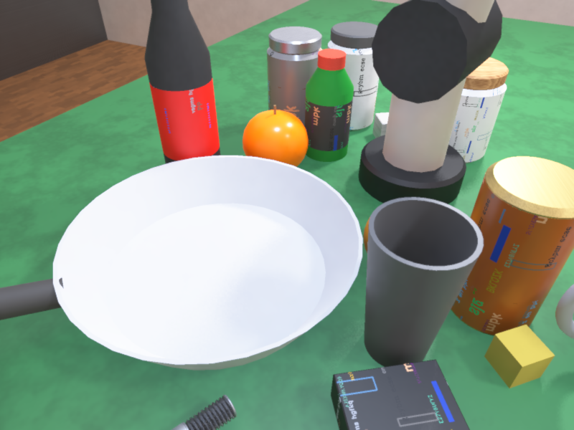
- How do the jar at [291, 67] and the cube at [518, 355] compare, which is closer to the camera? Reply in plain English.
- The cube, I think.
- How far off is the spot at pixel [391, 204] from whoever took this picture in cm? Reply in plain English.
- 27.6 cm from the camera.
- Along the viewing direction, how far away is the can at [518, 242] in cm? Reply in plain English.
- Close to 27.3 cm.
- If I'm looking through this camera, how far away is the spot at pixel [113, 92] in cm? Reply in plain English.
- Depth: 68.1 cm.
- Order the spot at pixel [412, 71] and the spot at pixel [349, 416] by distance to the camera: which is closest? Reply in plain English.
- The closer one is the spot at pixel [349, 416].
